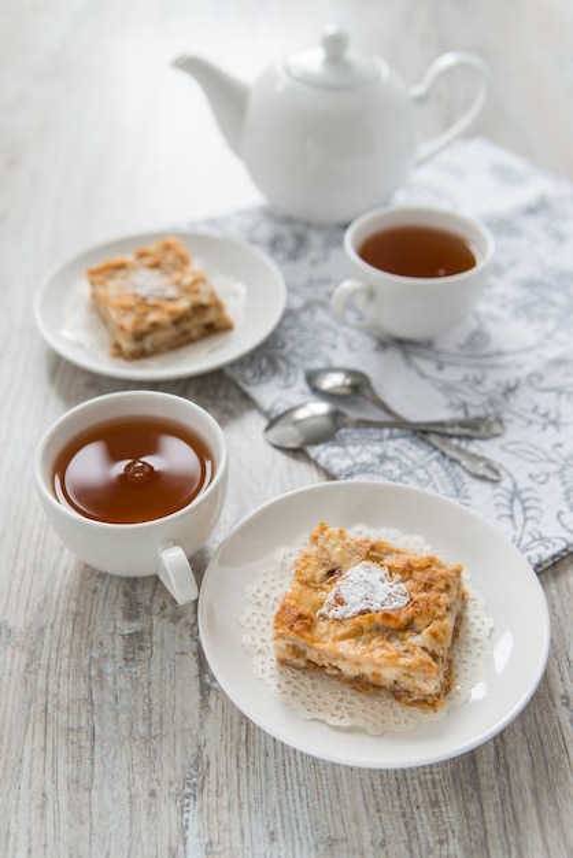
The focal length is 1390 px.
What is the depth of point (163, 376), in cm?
82.7
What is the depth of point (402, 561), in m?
0.684
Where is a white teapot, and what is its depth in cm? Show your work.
Location: (328, 126)
Edge pixels: (221, 126), (473, 121)
Span in pixels = √((473 - 221)² + (126 - 121)²) = 252 px
Physical span ≈ 17.1 cm
Distance from the camera = focal length × physical span / span in pixels = 1390 × 17.1 / 252 = 94.3 cm
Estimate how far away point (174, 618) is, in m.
0.711
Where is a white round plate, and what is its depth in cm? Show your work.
Location: (447, 542)
Edge pixels: (203, 585), (546, 651)
Span in pixels = √((546 - 203)² + (651 - 585)²) = 349 px
Physical span ≈ 17.2 cm
Distance from the camera = focal length × physical span / span in pixels = 1390 × 17.2 / 349 = 68.5 cm
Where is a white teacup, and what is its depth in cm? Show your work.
Location: (139, 536)
Edge pixels: (100, 396), (180, 602)
Span in pixels = √((180 - 100)² + (602 - 396)²) = 221 px
Physical span ≈ 10.9 cm
Distance from the camera = focal length × physical span / span in pixels = 1390 × 10.9 / 221 = 68.6 cm
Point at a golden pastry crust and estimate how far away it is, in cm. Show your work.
Location: (372, 616)
Edge pixels: (291, 583), (451, 650)
Span in pixels = √((451 - 291)² + (650 - 583)²) = 173 px
Physical span ≈ 8.3 cm
Distance from the camera = focal length × physical span / span in pixels = 1390 × 8.3 / 173 = 66.7 cm
